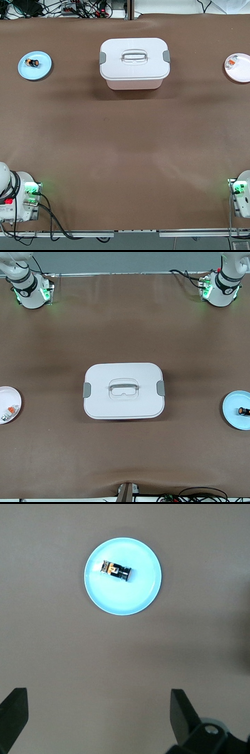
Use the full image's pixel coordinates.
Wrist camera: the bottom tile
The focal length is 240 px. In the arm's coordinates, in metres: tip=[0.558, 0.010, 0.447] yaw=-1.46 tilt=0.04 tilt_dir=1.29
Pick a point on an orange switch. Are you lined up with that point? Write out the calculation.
Orange switch: at (116, 571)
Spot straight below the gripper: (116, 622)
Error right in the image: about 0.005 m
Error up in the image: about 0.123 m
Image right, in the arm's axes = (cos(yaw), sin(yaw)) = (cos(-1.46), sin(-1.46)) = (0.111, -0.994)
Image up, in the arm's axes = (-sin(yaw), cos(yaw)) = (0.994, 0.111)
Move = error right * image right + error up * image up = 0.005 * (0.111, -0.994) + 0.123 * (0.994, 0.111) = (0.123, 0.009) m
New position = tip + move = (0.558, 0.010) + (0.123, 0.009) = (0.681, 0.019) m
Distance to move = sqrt(0.123^2 + 0.009^2) = 0.123 m
Lined up (within 0.02 m)? 0.123 >= 0.02, so no
